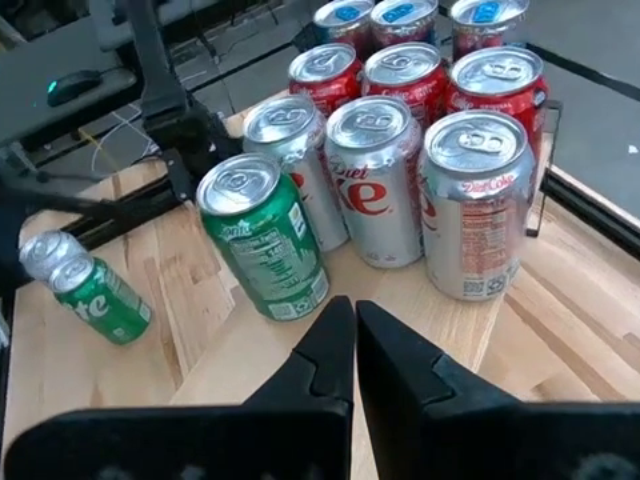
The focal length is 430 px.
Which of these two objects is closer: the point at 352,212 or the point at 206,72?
the point at 352,212

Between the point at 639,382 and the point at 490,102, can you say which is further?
the point at 639,382

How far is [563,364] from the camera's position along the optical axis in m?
0.407

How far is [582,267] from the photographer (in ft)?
1.523

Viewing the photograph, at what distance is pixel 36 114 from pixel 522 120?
1047 mm

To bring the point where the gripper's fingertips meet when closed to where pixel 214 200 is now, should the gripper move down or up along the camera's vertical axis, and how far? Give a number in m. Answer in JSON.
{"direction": "up", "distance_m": 0.042}

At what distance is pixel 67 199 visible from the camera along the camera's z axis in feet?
2.128

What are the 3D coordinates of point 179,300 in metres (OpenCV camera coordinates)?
(-0.190, 0.082, 0.585)

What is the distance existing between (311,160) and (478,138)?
0.371 feet

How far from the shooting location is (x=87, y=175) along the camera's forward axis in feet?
8.315

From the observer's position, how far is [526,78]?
264 millimetres

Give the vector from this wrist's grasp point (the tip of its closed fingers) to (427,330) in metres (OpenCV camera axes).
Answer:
(0.066, 0.046, 0.199)

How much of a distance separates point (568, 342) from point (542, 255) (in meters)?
0.108

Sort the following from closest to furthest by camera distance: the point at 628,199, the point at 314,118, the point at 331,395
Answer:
1. the point at 331,395
2. the point at 314,118
3. the point at 628,199

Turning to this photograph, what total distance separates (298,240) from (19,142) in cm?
94.6

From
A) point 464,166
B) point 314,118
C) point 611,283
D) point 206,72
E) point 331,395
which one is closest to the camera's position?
point 331,395

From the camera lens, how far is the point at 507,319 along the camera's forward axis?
1.473 feet

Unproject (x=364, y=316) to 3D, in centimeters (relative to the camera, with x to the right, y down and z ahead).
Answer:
(0.9, 1.6, 9.0)

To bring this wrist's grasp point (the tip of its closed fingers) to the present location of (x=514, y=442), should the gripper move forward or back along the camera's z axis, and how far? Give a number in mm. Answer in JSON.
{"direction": "back", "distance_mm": 73}

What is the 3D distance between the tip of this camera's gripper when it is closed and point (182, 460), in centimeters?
7.8

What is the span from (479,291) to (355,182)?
0.378 feet

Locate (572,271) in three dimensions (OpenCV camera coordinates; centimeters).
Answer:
(27.5, 3.4, 46.5)

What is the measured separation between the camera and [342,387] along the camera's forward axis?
62 mm

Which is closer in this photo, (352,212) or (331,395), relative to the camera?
(331,395)

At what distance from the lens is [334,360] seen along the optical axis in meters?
0.070

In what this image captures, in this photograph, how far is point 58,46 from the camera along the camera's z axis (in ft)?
3.980

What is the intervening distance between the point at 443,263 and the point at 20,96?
1.177 m
